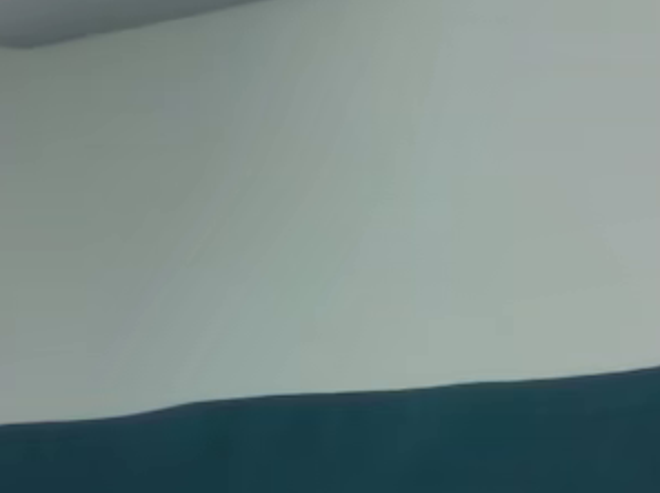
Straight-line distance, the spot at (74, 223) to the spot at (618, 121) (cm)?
26.3 cm
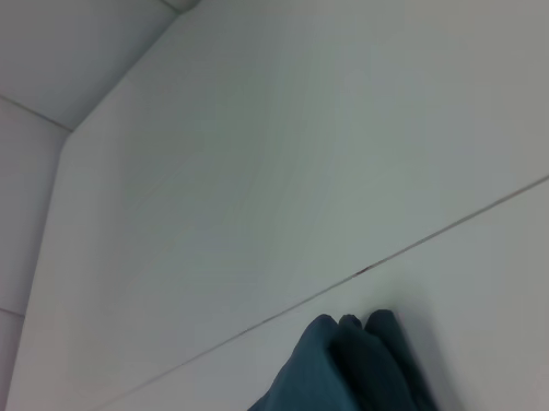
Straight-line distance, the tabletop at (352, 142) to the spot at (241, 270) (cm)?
16.3 cm
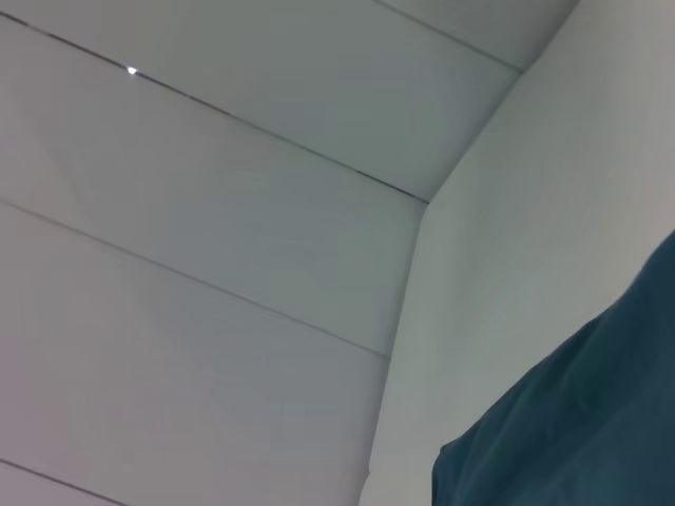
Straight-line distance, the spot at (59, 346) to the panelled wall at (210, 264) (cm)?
28.4 cm
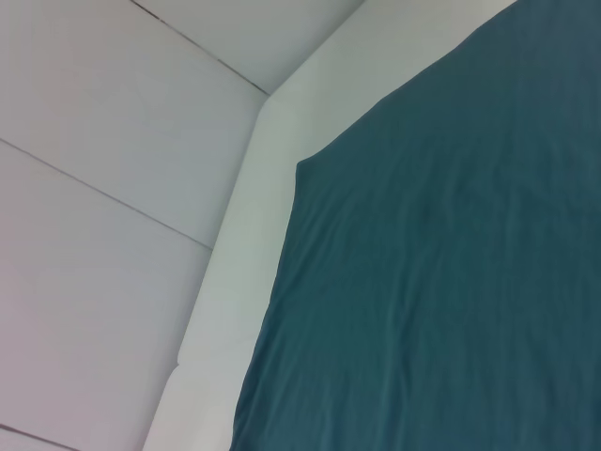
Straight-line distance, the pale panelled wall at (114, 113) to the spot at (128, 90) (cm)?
5.7 cm
